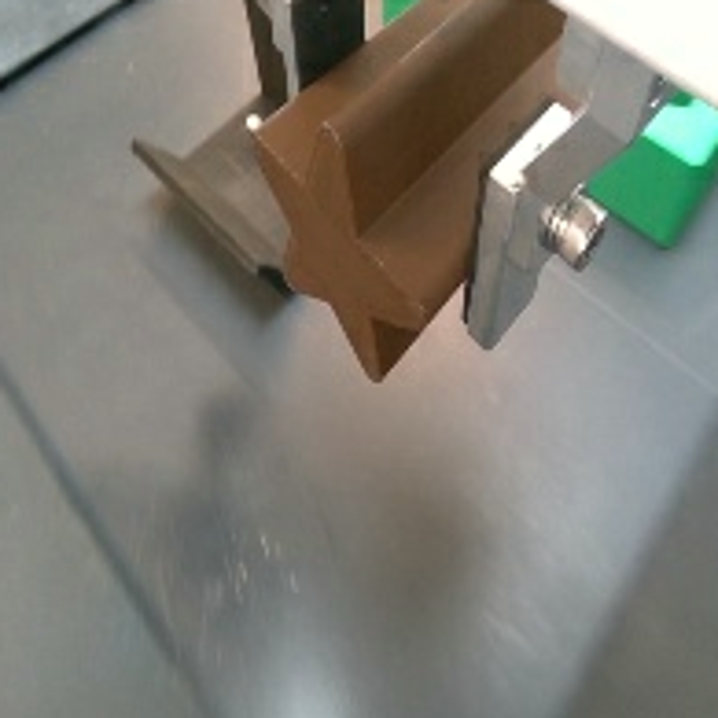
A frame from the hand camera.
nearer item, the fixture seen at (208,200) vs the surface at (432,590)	The surface at (432,590).
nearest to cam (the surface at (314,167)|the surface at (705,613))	The surface at (314,167).
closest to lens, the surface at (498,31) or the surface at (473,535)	The surface at (498,31).
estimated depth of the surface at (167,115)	41.7 cm.
